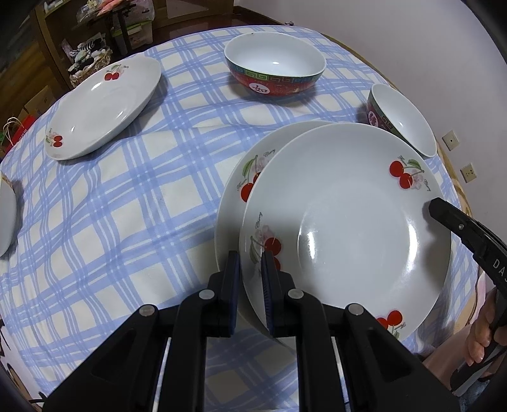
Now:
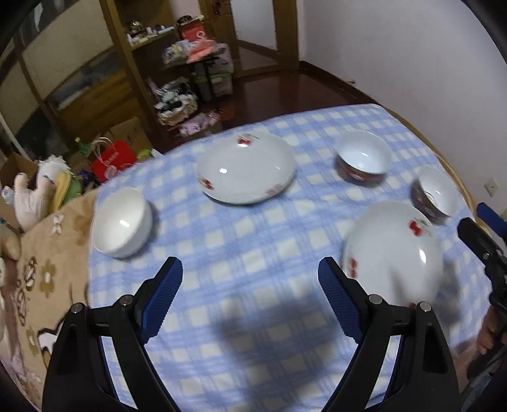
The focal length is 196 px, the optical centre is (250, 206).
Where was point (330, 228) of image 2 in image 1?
[202, 175]
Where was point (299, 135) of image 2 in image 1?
[185, 53]
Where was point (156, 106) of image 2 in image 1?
[69, 69]
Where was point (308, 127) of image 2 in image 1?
[200, 44]
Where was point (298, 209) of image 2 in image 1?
[149, 148]
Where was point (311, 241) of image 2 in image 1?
[166, 202]
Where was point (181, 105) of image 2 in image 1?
[92, 61]
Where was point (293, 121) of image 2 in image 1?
[182, 40]
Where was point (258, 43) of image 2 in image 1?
out of view
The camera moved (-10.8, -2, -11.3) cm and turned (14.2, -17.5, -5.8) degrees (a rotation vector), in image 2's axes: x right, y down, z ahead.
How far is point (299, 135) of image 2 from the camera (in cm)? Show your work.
Same point in image 1: (185, 53)
Lens distortion: too large to triangulate
Depth: about 39.2 cm
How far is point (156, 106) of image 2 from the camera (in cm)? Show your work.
Same point in image 1: (69, 69)
Lens distortion: too large to triangulate
Depth: about 106.2 cm
